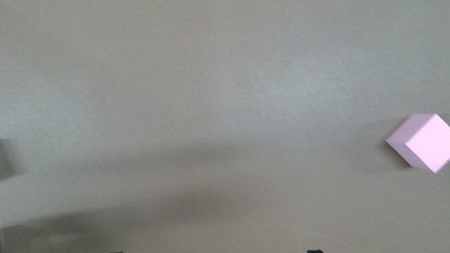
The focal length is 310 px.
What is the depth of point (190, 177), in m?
0.51
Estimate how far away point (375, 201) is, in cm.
50.1
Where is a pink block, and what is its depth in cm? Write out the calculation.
Position in the image: (424, 141)
Edge pixels: (405, 121), (446, 162)
Size in the image = sqrt((446 - 405)**2 + (162 - 121)**2) = 58 px
Physical size ~ 8.2 cm
Depth = focal length * physical size / size in the image = 310 * 8.2 / 58 = 43.8 cm
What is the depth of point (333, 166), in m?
0.50
